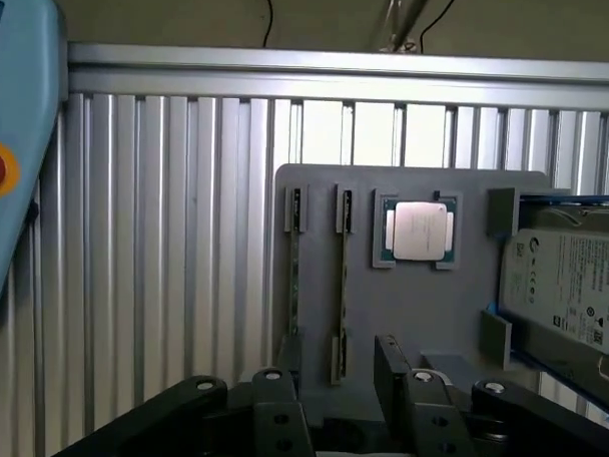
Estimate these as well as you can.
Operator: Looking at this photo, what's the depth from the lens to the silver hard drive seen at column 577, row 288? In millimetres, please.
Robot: Around 214 mm.
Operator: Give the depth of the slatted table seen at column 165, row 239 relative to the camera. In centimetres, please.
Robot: Around 30.6 cm.
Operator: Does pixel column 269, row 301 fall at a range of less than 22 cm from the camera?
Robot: No.
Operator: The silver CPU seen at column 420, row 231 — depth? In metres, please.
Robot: Around 0.285 m.
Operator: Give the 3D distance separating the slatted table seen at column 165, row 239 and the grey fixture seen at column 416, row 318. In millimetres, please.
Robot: Around 203 mm.
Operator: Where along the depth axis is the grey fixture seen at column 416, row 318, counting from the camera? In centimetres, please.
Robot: Around 30.3 cm.
